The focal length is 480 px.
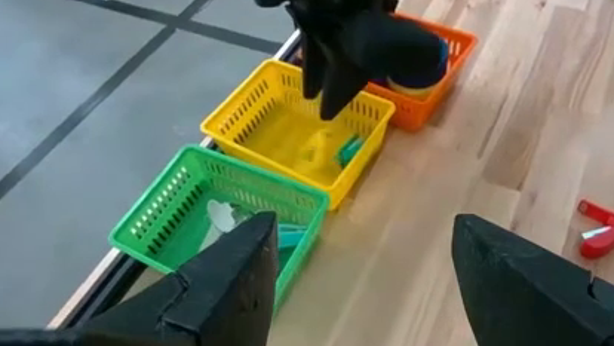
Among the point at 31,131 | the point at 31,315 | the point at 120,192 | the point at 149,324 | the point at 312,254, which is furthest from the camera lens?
the point at 31,131

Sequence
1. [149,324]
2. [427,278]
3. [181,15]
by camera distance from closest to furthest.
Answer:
[149,324] < [427,278] < [181,15]

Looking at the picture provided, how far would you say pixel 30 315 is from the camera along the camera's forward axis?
1.40 m

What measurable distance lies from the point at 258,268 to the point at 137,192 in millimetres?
1621

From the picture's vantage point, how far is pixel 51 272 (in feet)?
4.84

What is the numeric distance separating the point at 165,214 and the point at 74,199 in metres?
1.36

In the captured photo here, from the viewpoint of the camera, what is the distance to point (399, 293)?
38.9cm

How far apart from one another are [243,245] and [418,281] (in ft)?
1.09

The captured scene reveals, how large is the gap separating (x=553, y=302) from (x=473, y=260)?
2.6 centimetres

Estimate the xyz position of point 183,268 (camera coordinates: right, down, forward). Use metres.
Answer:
(-0.020, 0.015, 0.079)

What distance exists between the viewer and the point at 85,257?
1.49 meters

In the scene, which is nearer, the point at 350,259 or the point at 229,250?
the point at 229,250

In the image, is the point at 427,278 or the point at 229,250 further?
the point at 427,278

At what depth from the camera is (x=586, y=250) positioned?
37.6cm

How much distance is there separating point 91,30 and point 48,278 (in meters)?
1.28

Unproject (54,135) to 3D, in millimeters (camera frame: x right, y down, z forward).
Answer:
(-960, -141, 1847)

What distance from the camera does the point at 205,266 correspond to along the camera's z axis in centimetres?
7.9

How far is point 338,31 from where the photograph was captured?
352 millimetres

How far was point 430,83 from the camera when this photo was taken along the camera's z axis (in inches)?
13.42

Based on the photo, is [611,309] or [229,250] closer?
[611,309]

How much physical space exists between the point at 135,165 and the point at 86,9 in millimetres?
1147

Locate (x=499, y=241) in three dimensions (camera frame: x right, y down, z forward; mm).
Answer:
(35, 13, 87)

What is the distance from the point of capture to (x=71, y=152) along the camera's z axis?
177.4 cm
